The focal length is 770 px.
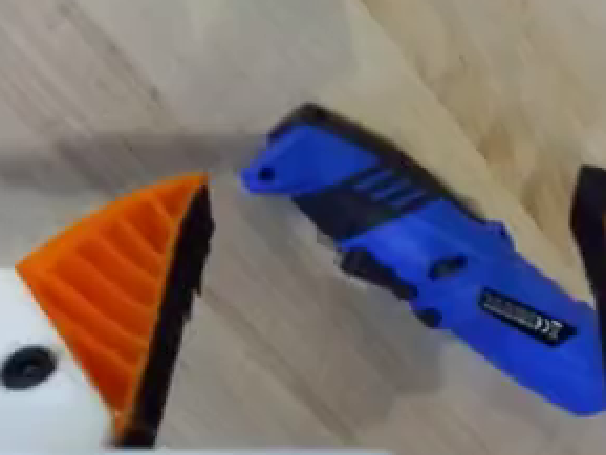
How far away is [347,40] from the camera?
13.02 inches

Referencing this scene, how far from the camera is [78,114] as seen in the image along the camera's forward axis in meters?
0.307

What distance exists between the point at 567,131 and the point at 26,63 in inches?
9.62

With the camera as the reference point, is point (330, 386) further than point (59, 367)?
Yes

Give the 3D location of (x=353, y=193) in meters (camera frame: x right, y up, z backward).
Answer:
(0.020, 0.013, -0.303)

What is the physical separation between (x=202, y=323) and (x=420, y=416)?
0.369 ft

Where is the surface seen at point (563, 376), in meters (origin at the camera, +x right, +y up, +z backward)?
(0.105, -0.060, -0.308)

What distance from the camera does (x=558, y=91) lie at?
36.2 cm

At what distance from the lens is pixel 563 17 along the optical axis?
0.357m

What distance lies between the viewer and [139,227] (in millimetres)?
163

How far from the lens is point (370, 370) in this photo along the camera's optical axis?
0.353m

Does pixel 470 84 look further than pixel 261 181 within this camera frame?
Yes

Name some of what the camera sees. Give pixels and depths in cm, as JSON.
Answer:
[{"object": "blue screwdriver", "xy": [428, 265], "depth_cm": 30.9}]

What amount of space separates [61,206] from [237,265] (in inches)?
2.91

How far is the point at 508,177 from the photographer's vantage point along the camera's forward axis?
1.181 feet

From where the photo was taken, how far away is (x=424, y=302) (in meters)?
0.316

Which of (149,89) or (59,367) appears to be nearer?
(59,367)

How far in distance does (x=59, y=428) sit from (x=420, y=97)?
0.859ft
